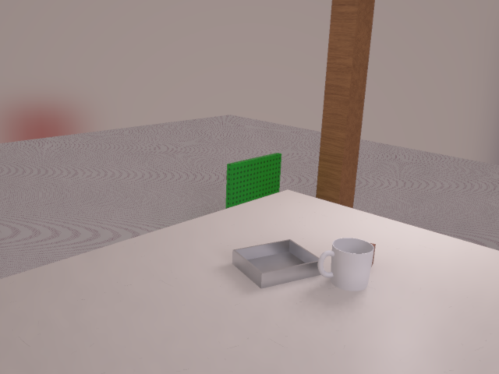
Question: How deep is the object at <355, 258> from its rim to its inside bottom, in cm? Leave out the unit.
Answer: 7.2

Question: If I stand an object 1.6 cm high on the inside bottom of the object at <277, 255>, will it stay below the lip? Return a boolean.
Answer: True

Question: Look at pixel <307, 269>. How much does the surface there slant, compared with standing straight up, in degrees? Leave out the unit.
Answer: 0

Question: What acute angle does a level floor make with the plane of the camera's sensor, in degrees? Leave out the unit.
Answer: 73

